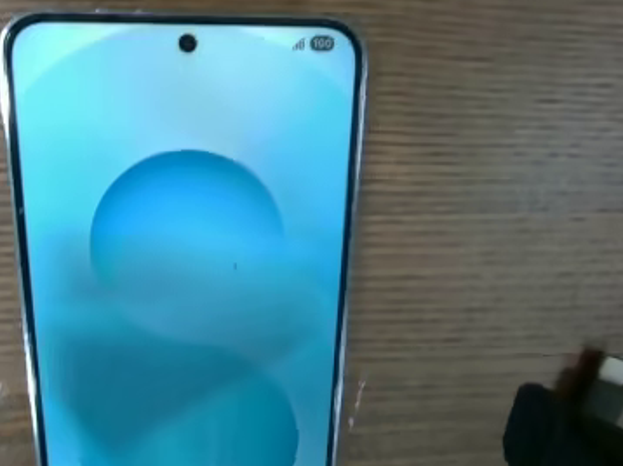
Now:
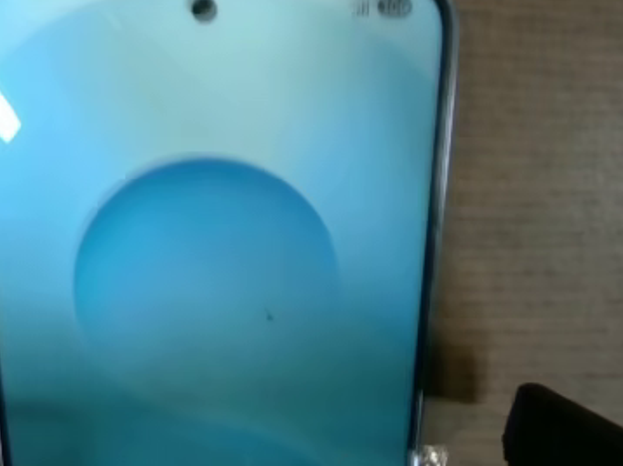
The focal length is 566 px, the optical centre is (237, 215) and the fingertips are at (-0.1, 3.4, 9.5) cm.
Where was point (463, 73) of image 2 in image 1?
[374, 87]
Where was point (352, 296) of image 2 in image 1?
[293, 253]
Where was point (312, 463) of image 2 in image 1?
[264, 376]
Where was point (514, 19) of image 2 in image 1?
[412, 48]
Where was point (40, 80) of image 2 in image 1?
[69, 92]
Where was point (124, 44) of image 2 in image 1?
[130, 68]
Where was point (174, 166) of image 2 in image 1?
[167, 155]
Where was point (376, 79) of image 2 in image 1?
[309, 95]
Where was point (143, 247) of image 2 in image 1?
[143, 214]
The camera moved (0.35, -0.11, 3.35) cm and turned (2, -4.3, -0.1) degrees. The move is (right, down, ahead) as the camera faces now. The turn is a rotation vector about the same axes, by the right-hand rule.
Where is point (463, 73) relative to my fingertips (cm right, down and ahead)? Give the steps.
Same point in image 1: (374, 87)
Lens distortion: small
Corrected for the turn = (374, 87) rotated by (-2, 4.3, 0.1) degrees = (419, 105)
Disparity in x = 419 - 463 = -44 px
Pixels from centre = 419 - 237 = 182 px
Depth = (focal length * move right - pixels from centre * move ahead) / disparity = (566 * 0.35 - 182 * 3.35) / (-44) = (198.1 - 609.7) / (-44) = -411.6 / (-44) = 9.4 cm
Right of the camera = (x - centre x) * depth / focal length = (463 - 237) * 9.4 / 566 = 3.8 cm
Down from the camera = (y - centre y) * depth / focal length = (73 - 215) * 9.4 / 566 = -2.4 cm
Offset = (right, down, depth) - fingertips = (3.8, -2.4, 9.4) - (-0.1, 3.4, 9.5) = (3.9, -5.8, -0.1) cm
Is that point where the fingertips would close? no
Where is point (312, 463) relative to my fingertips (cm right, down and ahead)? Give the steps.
Same point in image 1: (264, 376)
Lens distortion: small
Corrected for the turn = (264, 376) rotated by (-2, 4.3, 0.1) degrees = (307, 399)
Disparity in y = 399 - 463 = -64 px
Pixels from centre = 399 - 215 = 184 px
Depth = (focal length * move down - pixels from centre * move ahead) / disparity = (566 * (-0.11) - 184 * 3.35) / (-64) = (-62.26 - 616.4) / (-64) = -678.66 / (-64) = 10.6 cm
Right of the camera = (x - centre x) * depth / focal length = (312 - 237) * 10.6 / 566 = 1.4 cm
Down from the camera = (y - centre y) * depth / focal length = (463 - 215) * 10.6 / 566 = 4.6 cm
Offset = (right, down, depth) - fingertips = (1.4, 4.6, 10.6) - (-0.1, 3.4, 9.5) = (1.5, 1.2, 1.1) cm
Is that point where the fingertips would close? maybe
